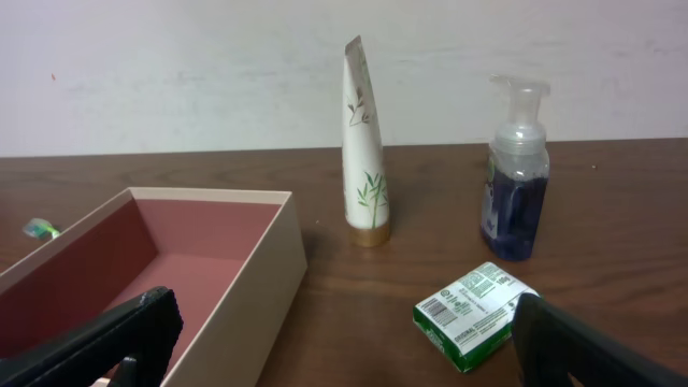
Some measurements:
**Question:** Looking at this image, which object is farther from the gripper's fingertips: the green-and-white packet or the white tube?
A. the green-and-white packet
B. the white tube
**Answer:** B

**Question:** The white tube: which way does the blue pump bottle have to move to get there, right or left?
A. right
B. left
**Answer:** B

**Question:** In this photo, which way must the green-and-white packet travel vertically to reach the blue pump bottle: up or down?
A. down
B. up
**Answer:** B

